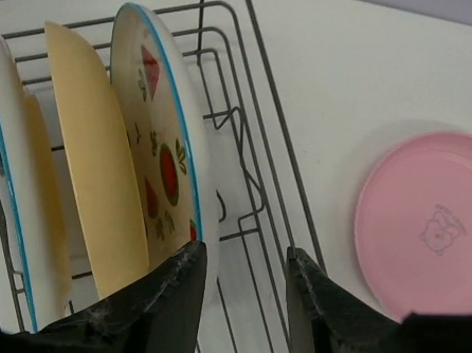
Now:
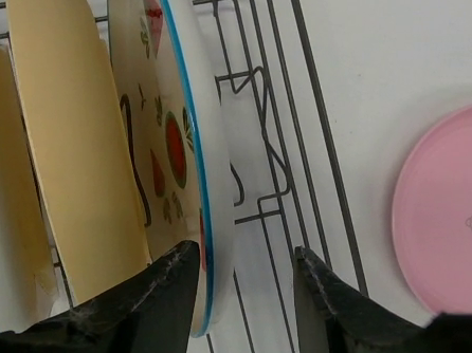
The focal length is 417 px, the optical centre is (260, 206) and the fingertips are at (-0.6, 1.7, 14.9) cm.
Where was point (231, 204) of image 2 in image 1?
[217, 220]
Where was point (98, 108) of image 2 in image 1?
[115, 136]
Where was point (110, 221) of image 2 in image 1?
[125, 228]
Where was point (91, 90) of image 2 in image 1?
[109, 125]
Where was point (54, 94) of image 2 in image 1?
[85, 128]
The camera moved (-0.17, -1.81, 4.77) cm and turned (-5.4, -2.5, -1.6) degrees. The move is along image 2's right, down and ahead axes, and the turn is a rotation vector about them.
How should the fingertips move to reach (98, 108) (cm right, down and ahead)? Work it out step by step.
Match in image 1: (115, 136)
Lens distortion: small
Corrected for the turn = (115, 136) rotated by (5.4, 2.5, 1.6) degrees = (135, 92)
Shift in x = 135 − 98 = 37 px
Pixels from centre = 135 − 260 = -125 px
Depth = (focal length × move right − pixels from centre × move ahead) ÷ shift = (417 × (-0.17) − (-125) × 4.77) ÷ 37 = (-70.89 − (-596.25)) ÷ 37 = 525.36 ÷ 37 = 14.2 cm
Right of the camera = (x − centre x) × depth ÷ focal length = (98 − 260) × 14.2 ÷ 417 = -5.5 cm
Down from the camera = (y − centre y) × depth ÷ focal length = (108 − 206) × 14.2 ÷ 417 = -3.3 cm
Offset = (right, down, depth) − fingertips = (-5.5, -3.3, 14.2) − (-0.6, 1.7, 14.9) = (-4.9, -5.0, -0.7) cm
Would the fingertips close on that exact spot? no
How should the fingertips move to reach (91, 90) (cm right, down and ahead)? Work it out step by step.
Match in image 1: (109, 125)
Lens distortion: small
Corrected for the turn = (109, 125) rotated by (5.4, 2.5, 1.6) degrees = (129, 81)
Shift in x = 129 − 91 = 38 px
Pixels from centre = 129 − 260 = -131 px
Depth = (focal length × move right − pixels from centre × move ahead) ÷ shift = (417 × (-0.17) − (-131) × 4.77) ÷ 38 = (-70.89 − (-624.87)) ÷ 38 = 553.98 ÷ 38 = 14.6 cm
Right of the camera = (x − centre x) × depth ÷ focal length = (91 − 260) × 14.6 ÷ 417 = -5.9 cm
Down from the camera = (y − centre y) × depth ÷ focal length = (90 − 206) × 14.6 ÷ 417 = -4.1 cm
Offset = (right, down, depth) − fingertips = (-5.9, -4.1, 14.6) − (-0.6, 1.7, 14.9) = (-5.3, -5.8, -0.3) cm
Would the fingertips close on that exact spot? no
